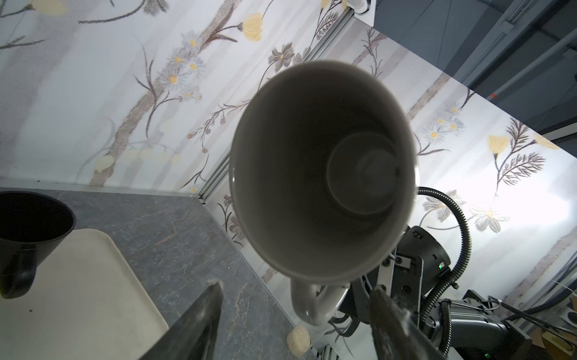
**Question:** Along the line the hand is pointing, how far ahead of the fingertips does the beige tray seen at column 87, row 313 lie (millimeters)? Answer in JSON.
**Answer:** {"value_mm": 124}

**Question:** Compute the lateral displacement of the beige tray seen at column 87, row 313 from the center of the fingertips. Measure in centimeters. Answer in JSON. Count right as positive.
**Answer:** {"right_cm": -31.5}

